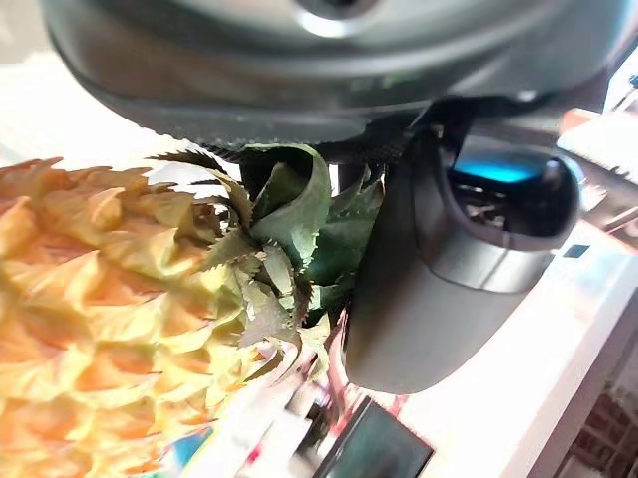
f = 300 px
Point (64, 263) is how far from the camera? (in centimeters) 7.6 centimeters
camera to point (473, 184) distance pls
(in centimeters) 5.3 centimeters
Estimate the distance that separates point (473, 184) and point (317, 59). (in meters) 0.033 meters
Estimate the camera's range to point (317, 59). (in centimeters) 4.3 centimeters
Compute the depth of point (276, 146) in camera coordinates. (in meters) 0.076 meters
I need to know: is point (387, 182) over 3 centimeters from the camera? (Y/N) Y
